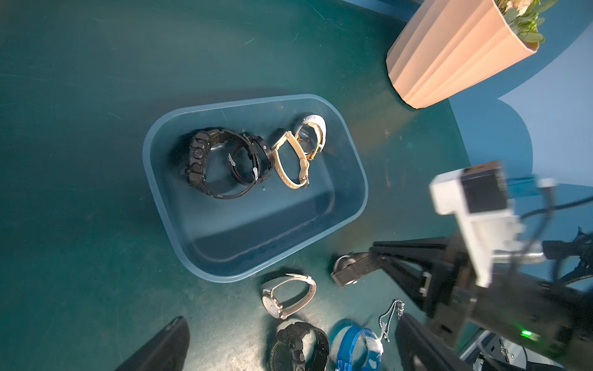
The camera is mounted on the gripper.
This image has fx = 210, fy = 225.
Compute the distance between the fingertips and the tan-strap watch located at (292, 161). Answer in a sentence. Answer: From the fingertips, the distance to the tan-strap watch located at (292, 161) comes to 23.4 cm.
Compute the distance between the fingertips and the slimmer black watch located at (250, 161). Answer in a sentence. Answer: From the fingertips, the distance to the slimmer black watch located at (250, 161) comes to 21.2 cm.
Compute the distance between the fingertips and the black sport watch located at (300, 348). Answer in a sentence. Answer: From the fingertips, the distance to the black sport watch located at (300, 348) comes to 16.3 cm.
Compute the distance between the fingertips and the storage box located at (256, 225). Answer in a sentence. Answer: From the fingertips, the distance to the storage box located at (256, 225) comes to 18.0 cm.
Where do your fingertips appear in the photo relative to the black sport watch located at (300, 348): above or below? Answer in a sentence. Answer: In the photo, the fingertips are above the black sport watch located at (300, 348).
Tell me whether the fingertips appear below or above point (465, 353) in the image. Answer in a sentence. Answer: In the image, the fingertips are above point (465, 353).
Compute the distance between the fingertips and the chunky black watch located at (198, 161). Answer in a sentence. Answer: From the fingertips, the distance to the chunky black watch located at (198, 161) comes to 16.8 cm.
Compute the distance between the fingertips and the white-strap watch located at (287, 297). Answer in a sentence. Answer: From the fingertips, the distance to the white-strap watch located at (287, 297) comes to 19.0 cm.
